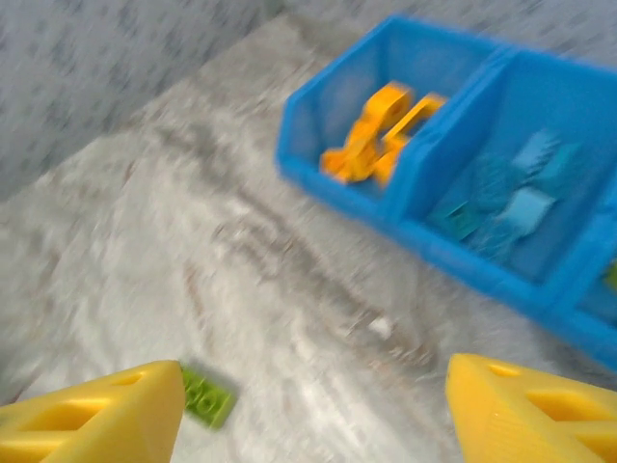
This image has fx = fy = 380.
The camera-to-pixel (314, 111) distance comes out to 43 cm.
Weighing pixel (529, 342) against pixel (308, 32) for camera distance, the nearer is pixel (529, 342).
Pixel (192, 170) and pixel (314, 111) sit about 20 cm from each other.
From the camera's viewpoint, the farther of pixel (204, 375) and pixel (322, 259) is pixel (322, 259).
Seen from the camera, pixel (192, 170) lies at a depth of 52 cm.
